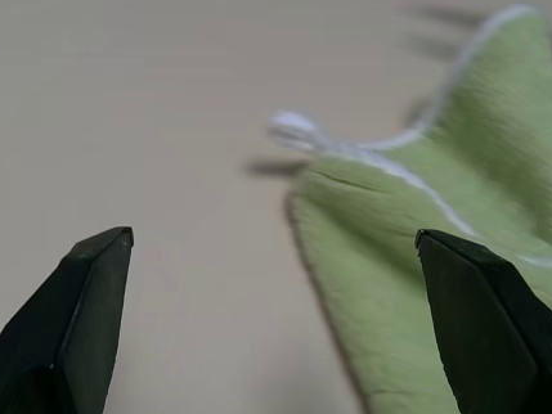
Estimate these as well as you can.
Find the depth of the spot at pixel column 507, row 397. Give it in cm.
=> 8.4 cm.
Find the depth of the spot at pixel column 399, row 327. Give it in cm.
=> 21.2 cm.
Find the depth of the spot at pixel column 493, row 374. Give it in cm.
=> 8.9 cm.
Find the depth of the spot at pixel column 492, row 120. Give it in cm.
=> 28.7 cm.
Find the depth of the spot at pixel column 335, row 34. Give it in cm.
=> 41.8 cm.
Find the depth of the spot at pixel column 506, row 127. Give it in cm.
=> 28.3 cm.
